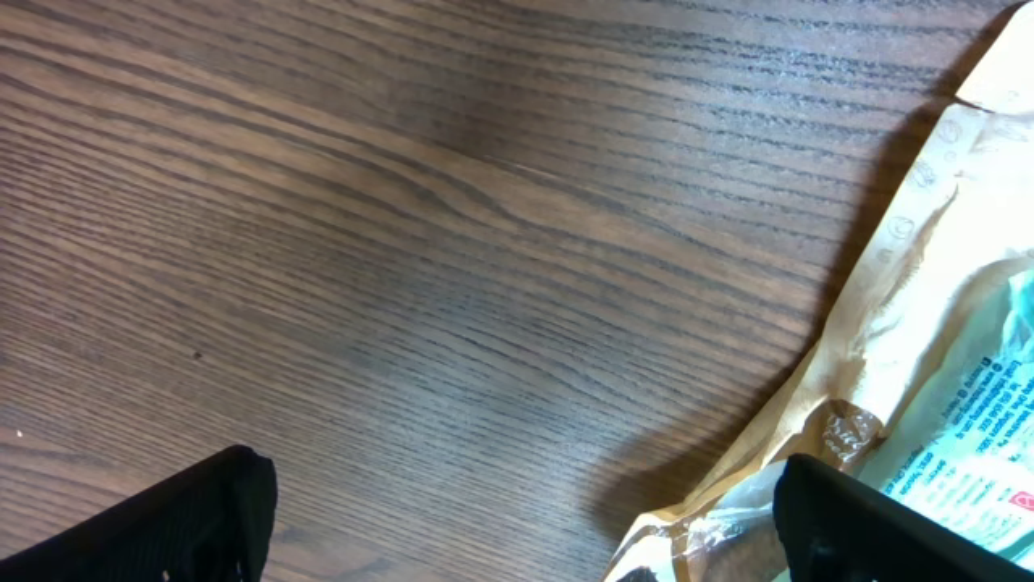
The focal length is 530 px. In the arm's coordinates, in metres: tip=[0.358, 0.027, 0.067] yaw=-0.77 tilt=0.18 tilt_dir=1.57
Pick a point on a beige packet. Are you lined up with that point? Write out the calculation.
Beige packet: at (954, 236)
Spot straight below the gripper: (546, 326)
Gap right in the picture ≈ 0.100 m
Gap up in the picture ≈ 0.036 m
Picture right, in the arm's axes = (cos(yaw), sin(yaw)) = (cos(-0.77), sin(-0.77)) = (0.718, -0.696)
Picture up, in the arm's axes = (-sin(yaw), cos(yaw)) = (0.696, 0.718)
Move = gap right × picture right + gap up × picture up = 0.100 × (0.718, -0.696) + 0.036 × (0.696, 0.718) = (0.097, -0.044) m
New position = tip + move = (0.358, 0.027) + (0.097, -0.044) = (0.455, -0.017) m
Length of the move = √(0.097² + (-0.044)²) = 0.107 m
Lined up (within 0.02 m)? 0.107 ≥ 0.02, so no
